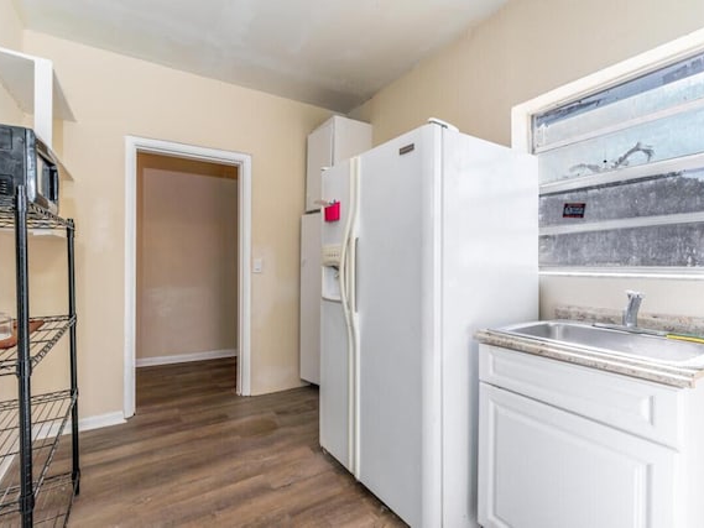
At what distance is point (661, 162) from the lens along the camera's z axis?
166 centimetres

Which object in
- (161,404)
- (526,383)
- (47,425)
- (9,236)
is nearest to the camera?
(526,383)

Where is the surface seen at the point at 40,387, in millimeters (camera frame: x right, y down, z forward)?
(-2066, 819, 2370)

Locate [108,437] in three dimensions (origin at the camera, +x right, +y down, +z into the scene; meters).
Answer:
(-1.60, 1.14, 2.36)

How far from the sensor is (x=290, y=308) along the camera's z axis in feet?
11.0

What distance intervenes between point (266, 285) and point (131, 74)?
1881mm

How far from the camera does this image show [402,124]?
295 cm

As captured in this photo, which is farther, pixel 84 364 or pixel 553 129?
pixel 84 364

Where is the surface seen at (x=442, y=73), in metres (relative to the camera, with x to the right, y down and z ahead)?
(0.62, -1.32, 2.58)

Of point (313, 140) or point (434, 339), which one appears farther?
point (313, 140)

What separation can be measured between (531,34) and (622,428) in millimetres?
1973

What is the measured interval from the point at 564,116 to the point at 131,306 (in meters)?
3.04

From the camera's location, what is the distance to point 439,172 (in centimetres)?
149

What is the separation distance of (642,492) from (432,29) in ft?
8.28

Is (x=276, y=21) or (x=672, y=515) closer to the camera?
(x=672, y=515)

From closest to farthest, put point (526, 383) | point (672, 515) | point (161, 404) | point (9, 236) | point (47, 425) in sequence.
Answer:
point (672, 515) < point (526, 383) < point (9, 236) < point (47, 425) < point (161, 404)

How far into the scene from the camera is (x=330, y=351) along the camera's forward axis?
209 centimetres

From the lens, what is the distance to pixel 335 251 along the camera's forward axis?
2.02 metres

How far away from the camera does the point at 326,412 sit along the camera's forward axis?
7.06 feet

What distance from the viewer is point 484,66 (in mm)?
2290

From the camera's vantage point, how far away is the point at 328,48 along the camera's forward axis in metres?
2.56

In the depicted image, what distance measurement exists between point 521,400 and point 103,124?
303 cm

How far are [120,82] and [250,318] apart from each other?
2020 millimetres
